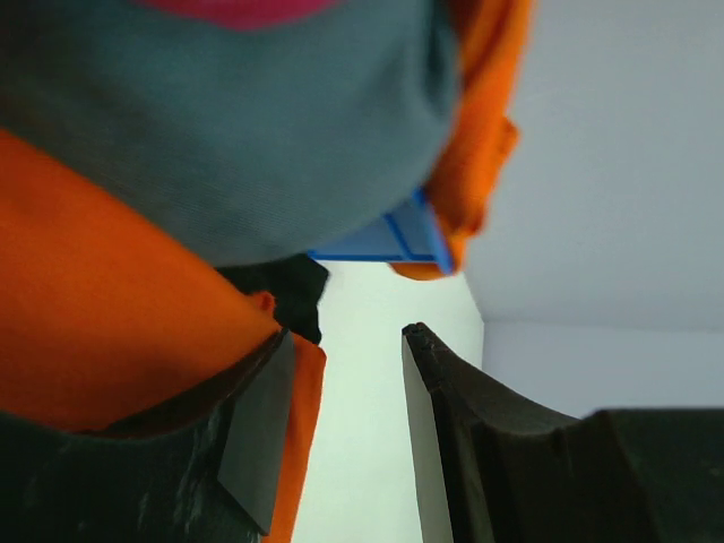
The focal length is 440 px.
Prompt: Is the grey shirt at (226, 147) right of the gripper or left of it?
A. left
B. right
Response: A.

